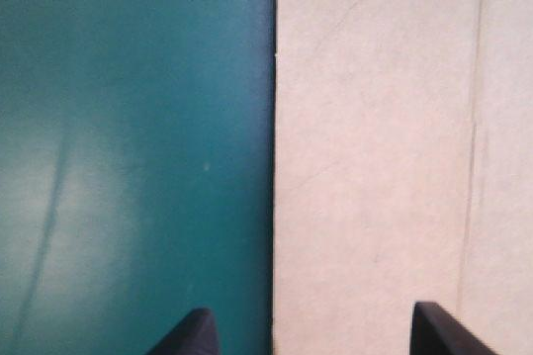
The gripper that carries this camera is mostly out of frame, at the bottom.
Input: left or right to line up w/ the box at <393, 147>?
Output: Right.
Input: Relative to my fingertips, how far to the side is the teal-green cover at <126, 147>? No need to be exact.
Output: Left: 3 in.
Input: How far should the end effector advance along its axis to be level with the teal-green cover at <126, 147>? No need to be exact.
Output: 5 in.
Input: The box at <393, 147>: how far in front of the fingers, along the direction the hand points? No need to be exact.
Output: 5 in.
